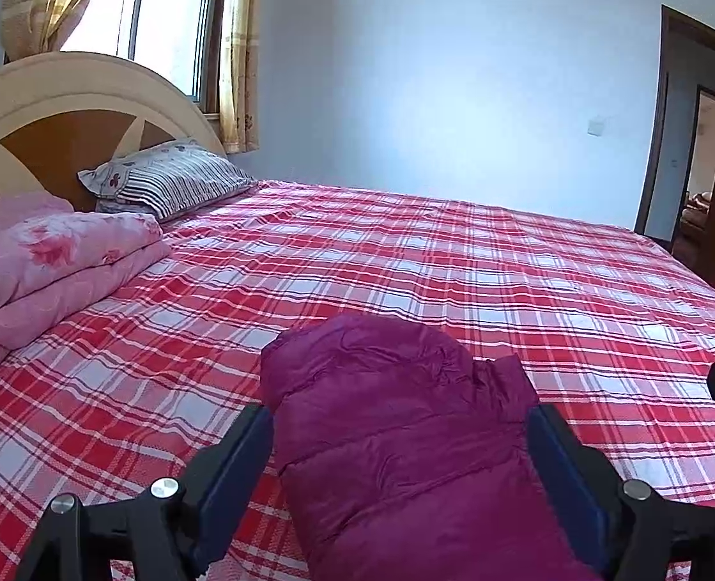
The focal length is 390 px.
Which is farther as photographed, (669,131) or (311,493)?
(669,131)

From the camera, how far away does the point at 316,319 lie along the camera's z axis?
53.7 cm

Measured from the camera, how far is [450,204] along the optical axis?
1372 mm

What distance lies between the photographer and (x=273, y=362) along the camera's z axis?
35.3cm

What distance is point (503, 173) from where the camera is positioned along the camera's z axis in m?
2.197

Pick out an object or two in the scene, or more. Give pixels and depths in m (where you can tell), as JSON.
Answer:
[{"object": "red plaid bed sheet", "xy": [618, 323], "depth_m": 0.557}, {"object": "folded pink floral quilt", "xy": [11, 278]}, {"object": "striped pillow", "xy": [170, 179], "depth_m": 1.008}, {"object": "folded magenta puffer jacket", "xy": [413, 476]}]

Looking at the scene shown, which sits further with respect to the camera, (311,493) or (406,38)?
(406,38)

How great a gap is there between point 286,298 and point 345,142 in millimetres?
1916

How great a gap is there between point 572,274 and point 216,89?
1.755 m

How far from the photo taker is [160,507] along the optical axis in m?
0.066

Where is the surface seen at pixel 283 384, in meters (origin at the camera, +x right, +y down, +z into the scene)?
(-0.065, 0.081, 0.331)

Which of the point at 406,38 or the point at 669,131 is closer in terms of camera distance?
the point at 406,38

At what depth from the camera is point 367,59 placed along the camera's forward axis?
2065 mm

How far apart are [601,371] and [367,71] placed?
220.1 centimetres

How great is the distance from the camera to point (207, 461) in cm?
8.4

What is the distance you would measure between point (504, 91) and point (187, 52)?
69.16 inches

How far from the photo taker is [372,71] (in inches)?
82.36

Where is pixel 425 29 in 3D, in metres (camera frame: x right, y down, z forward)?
(0.358, -1.555, 1.934)
